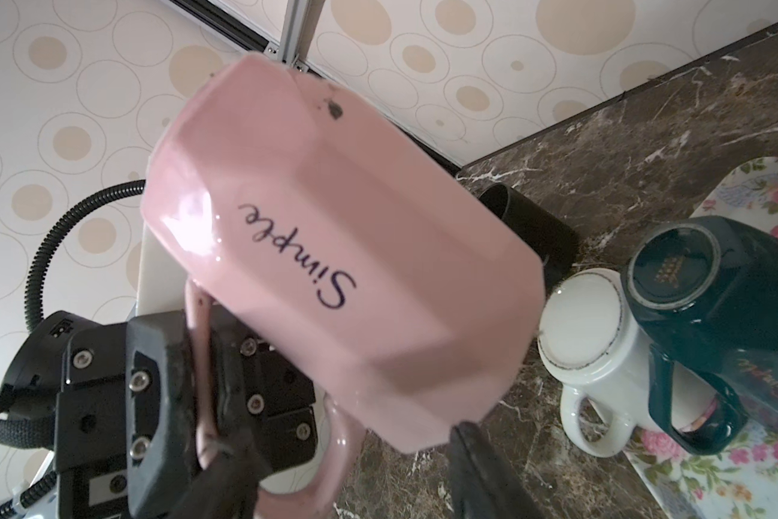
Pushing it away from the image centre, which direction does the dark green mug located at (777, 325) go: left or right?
right
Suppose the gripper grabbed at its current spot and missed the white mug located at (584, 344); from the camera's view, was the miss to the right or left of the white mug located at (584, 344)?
left
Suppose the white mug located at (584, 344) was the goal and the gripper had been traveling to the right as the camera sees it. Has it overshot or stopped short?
stopped short
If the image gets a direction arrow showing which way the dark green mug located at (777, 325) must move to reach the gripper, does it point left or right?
left
